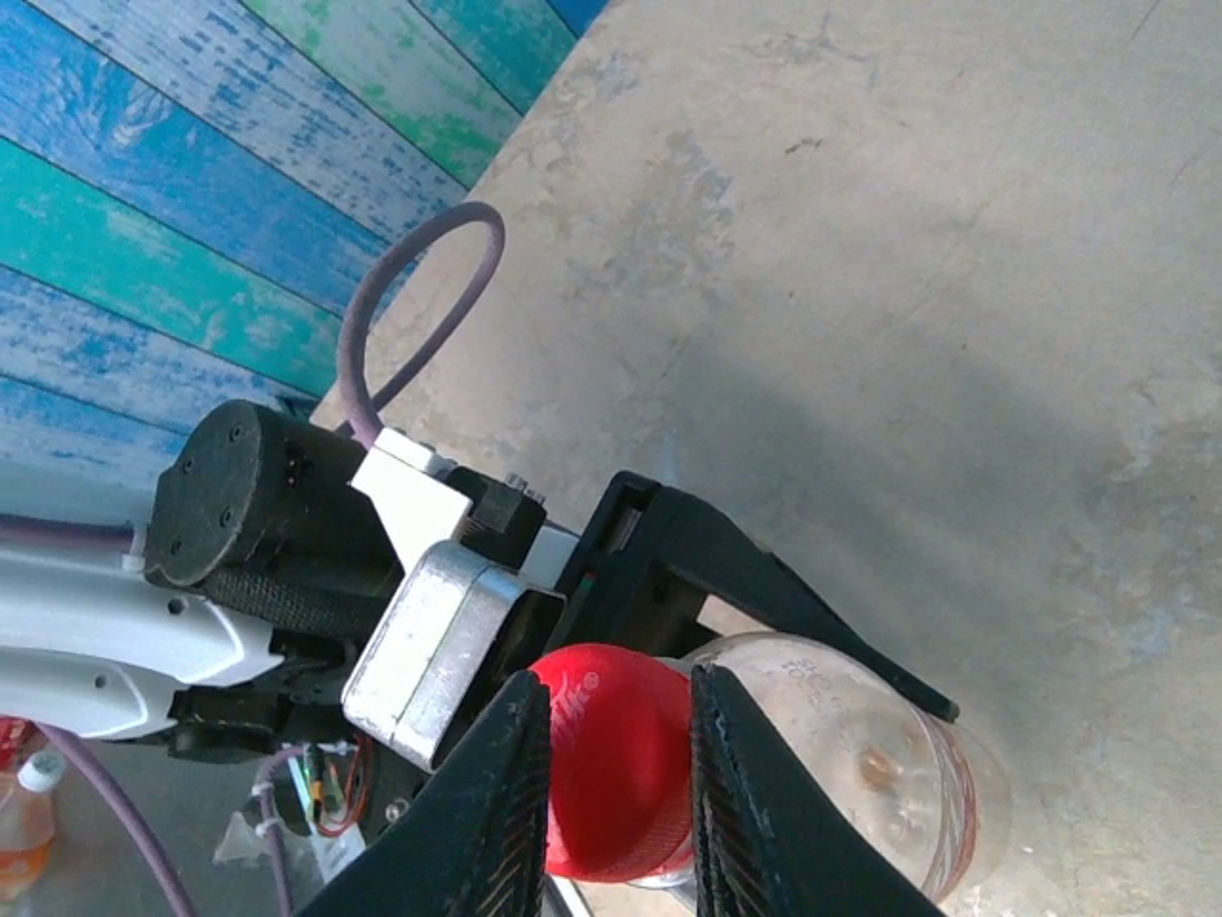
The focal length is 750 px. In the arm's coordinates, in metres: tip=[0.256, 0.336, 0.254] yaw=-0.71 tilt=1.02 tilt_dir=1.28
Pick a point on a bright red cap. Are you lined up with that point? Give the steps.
Bright red cap: pixel (621, 707)
Going straight down, the gripper lands at: (647, 712)
Error right in the image ≈ -0.004 m
Error up in the image ≈ 0.000 m
Image right, in the arm's axes = (cos(yaw), sin(yaw)) = (cos(-0.71), sin(-0.71)) = (0.758, -0.652)
Image up, in the arm's axes = (-sin(yaw), cos(yaw)) = (0.652, 0.758)
Move = error right × image right + error up × image up = -0.004 × (0.758, -0.652) + 0.000 × (0.652, 0.758) = (-0.003, 0.003) m
New position = tip + move = (0.256, 0.336) + (-0.003, 0.003) = (0.253, 0.339) m
Length of the move = √((-0.003)² + 0.003²) = 0.004 m
Lined up (within 0.02 m)? 0.004 < 0.02, so yes
